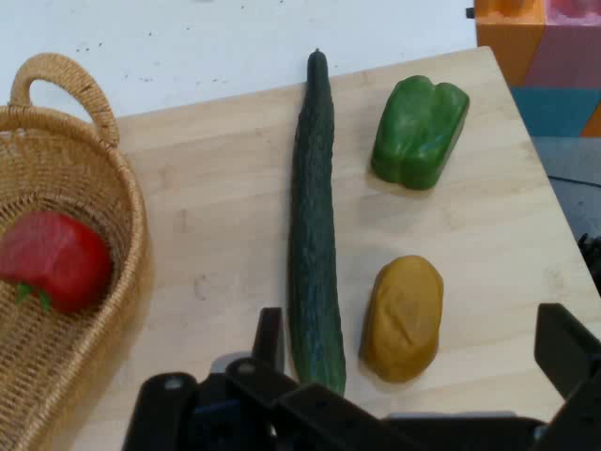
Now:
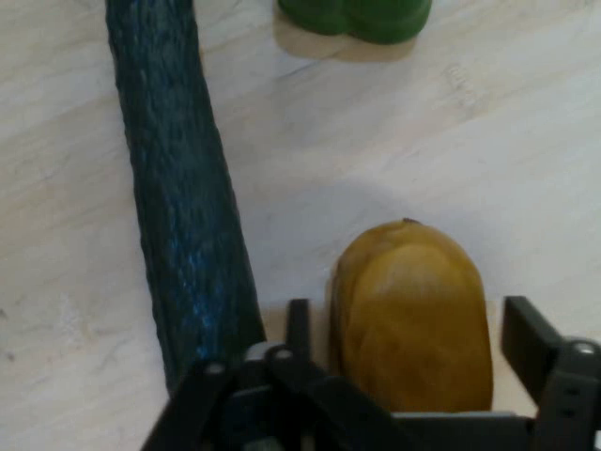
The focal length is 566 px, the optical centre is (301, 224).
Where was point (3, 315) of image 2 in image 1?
[204, 278]
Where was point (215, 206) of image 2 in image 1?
[327, 236]
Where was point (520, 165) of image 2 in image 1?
[475, 256]
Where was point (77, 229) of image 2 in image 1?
[251, 246]
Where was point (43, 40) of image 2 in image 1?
[255, 162]
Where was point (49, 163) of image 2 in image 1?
[245, 214]
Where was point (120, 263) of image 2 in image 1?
[269, 265]
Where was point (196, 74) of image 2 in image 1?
[328, 183]
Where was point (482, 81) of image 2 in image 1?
[461, 216]
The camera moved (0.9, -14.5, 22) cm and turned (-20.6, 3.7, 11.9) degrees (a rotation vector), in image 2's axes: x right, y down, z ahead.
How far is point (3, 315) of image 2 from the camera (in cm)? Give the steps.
Match in image 1: (204, 278)
Lens distortion: small
With the camera's turn undone = (204, 278) rotated by (20.6, -3.7, -11.9) degrees = (155, 96)
Parallax in y = 96 − 315 = -219 px
Pixels from centre = 96 − 224 = -128 px
Depth = (focal length × move down − pixels from centre × move ahead) / parallax = (566 × (-14.5) − (-128) × 22) / (-219) = (-8207 − (-2816)) / (-219) = -5391 / (-219) = 24.6 cm
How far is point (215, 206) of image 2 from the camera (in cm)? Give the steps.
Match in image 1: (327, 236)
Lens distortion: small
With the camera's turn undone = (327, 236) rotated by (20.6, -3.7, -11.9) degrees = (271, 24)
Parallax in y = 24 − 206 = -182 px
Pixels from centre = 24 − 224 = -200 px
Depth = (focal length × move down − pixels from centre × move ahead) / parallax = (566 × (-14.5) − (-200) × 22) / (-182) = (-8207 − (-4400)) / (-182) = -3807 / (-182) = 20.9 cm
